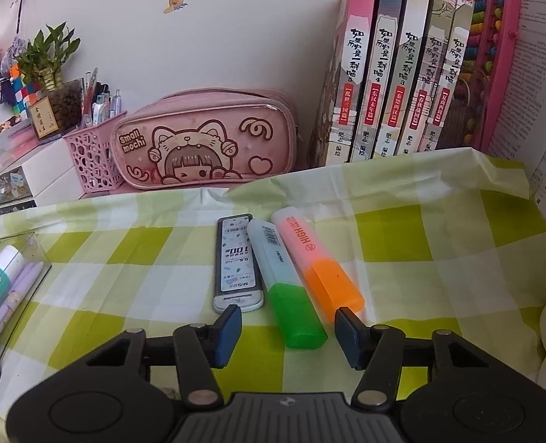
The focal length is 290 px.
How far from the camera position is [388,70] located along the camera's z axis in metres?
0.172

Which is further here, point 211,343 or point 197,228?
point 197,228

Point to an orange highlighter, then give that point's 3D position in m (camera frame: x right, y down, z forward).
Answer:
(320,263), at (0.031, 0.028, 0.187)

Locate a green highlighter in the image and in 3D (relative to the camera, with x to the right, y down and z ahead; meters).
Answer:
(285, 279), at (0.008, 0.035, 0.174)

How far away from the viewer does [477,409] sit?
0.038 meters

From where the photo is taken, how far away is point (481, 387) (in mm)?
45

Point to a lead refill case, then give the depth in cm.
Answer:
(237,263), 20.7 cm

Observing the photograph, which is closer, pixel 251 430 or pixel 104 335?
pixel 251 430

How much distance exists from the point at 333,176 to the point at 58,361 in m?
0.251

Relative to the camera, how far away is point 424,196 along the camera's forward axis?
0.690 feet

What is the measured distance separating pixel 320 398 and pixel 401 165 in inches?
7.55

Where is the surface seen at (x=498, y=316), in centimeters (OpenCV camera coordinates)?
(14.9, 6.0, 14.0)

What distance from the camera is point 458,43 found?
0.487ft

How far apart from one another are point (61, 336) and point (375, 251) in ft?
0.825

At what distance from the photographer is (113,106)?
350 mm

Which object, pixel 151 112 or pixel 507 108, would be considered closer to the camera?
pixel 507 108

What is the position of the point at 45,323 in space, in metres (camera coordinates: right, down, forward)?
(-0.191, 0.078, 0.172)

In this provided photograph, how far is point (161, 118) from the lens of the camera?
0.943ft

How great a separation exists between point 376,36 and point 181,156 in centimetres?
23.4

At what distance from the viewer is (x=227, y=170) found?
317mm
